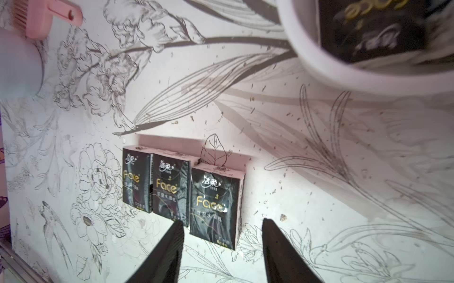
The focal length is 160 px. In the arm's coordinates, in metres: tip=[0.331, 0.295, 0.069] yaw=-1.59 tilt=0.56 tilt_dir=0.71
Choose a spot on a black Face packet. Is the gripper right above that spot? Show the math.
Black Face packet: at (216, 193)
Spot straight below the gripper: (248, 192)
Gap right in the image ≈ -0.023 m
Gap up in the image ≈ 0.004 m
Image right, in the arm's axes = (cos(yaw), sin(yaw)) = (cos(-1.59), sin(-1.59)) = (-0.019, -1.000)
Image up, in the arm's axes = (-sin(yaw), cos(yaw)) = (1.000, -0.019)
Move = gap right * image right + gap up * image up = -0.023 * (-0.019, -1.000) + 0.004 * (1.000, -0.019) = (0.004, 0.023) m
Goal = tip + move = (0.331, 0.295) + (0.004, 0.023) = (0.335, 0.318) m
Distance to move = sqrt(0.004^2 + 0.023^2) = 0.023 m
Lined up (within 0.02 m)? 0.023 >= 0.02, so no
